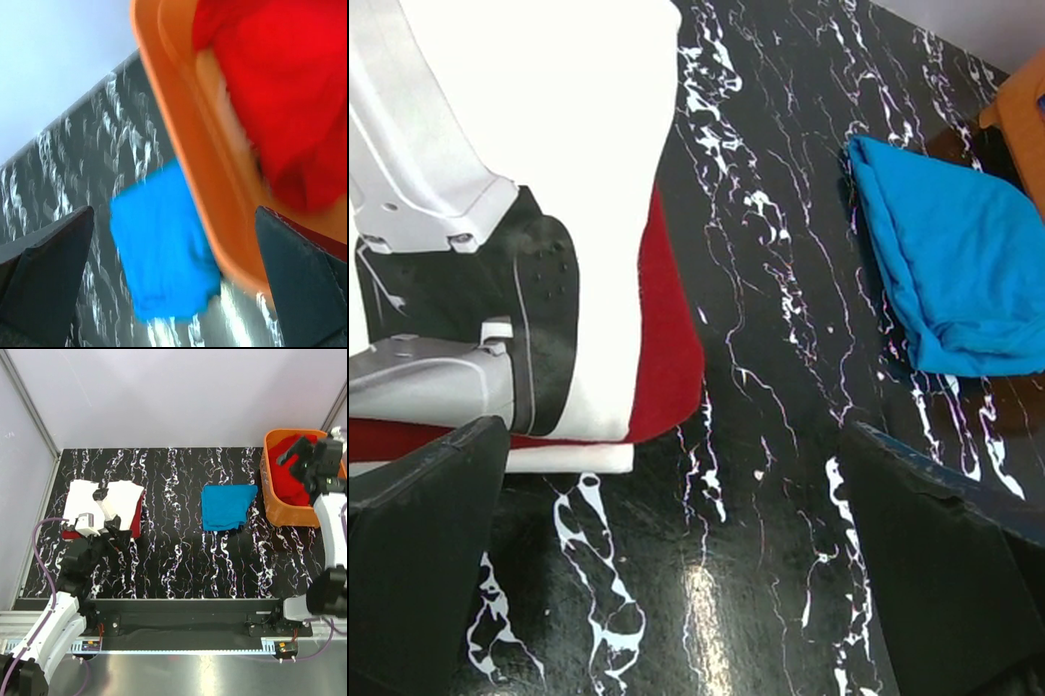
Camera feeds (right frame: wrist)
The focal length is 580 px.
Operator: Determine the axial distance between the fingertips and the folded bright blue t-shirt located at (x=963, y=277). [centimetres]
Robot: About 26 centimetres.
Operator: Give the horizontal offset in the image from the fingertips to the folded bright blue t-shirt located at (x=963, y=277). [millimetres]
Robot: 217 millimetres to the right.
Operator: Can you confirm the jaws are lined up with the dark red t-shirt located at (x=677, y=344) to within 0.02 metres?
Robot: no
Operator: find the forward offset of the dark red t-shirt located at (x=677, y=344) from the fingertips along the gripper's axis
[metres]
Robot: About 0.07 metres, forward only.
